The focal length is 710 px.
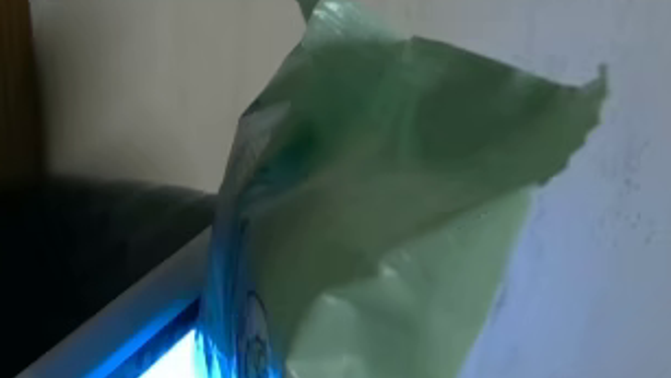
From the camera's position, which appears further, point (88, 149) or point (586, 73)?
point (88, 149)

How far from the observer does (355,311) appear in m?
0.067

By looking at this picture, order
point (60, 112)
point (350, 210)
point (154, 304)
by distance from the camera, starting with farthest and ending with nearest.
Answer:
point (60, 112), point (154, 304), point (350, 210)

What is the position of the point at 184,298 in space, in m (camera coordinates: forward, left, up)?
(0.117, 0.025, -0.018)

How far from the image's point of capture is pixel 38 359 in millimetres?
98

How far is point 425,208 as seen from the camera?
70 mm

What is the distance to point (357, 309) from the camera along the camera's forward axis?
6.7 cm

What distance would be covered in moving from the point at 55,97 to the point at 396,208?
165 millimetres

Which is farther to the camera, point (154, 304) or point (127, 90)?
point (127, 90)

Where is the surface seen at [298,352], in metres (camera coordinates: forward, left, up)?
(0.065, 0.003, -0.015)

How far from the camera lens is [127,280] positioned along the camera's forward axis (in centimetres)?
11.6

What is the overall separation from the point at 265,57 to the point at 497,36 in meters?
0.060

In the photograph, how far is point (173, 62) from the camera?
7.79 inches

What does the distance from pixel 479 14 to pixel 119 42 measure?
0.321 ft

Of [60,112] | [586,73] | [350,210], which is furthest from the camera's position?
[60,112]

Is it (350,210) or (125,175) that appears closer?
(350,210)

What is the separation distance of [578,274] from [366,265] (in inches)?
5.92

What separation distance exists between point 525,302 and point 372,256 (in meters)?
0.150

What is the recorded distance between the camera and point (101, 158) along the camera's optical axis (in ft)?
0.690

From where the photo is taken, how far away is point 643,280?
0.199 meters

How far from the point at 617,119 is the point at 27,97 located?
0.162 m

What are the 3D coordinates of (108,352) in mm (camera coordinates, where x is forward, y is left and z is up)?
(105, 35, -25)

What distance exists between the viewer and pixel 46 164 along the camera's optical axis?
21.4cm
